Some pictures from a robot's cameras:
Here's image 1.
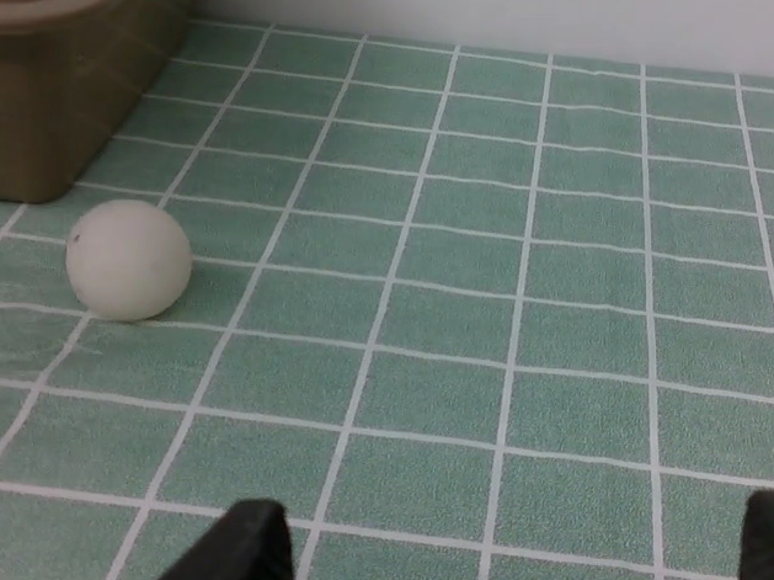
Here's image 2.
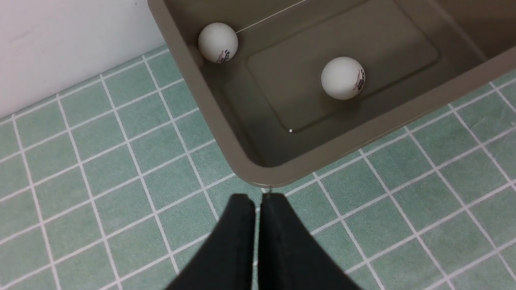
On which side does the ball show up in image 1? Left.
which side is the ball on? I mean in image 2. Right.
